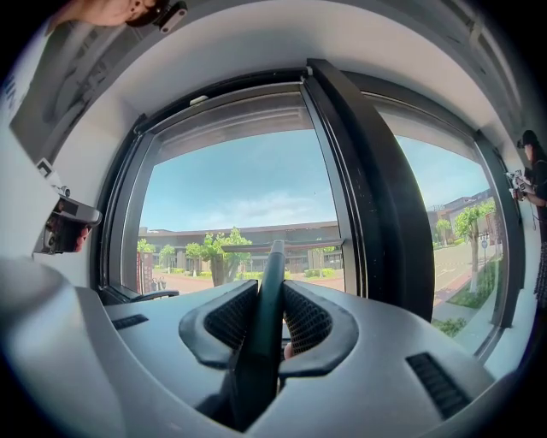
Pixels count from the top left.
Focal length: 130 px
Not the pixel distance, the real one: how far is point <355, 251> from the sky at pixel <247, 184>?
30.2 centimeters
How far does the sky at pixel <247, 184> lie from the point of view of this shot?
35.1 centimeters
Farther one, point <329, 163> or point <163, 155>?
point <163, 155>
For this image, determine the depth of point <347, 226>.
21.7 centimeters
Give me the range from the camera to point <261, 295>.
9.6 centimeters
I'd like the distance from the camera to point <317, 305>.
6.2 centimeters
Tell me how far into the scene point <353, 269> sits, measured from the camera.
19.3 centimeters
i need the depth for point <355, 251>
18.9 centimeters
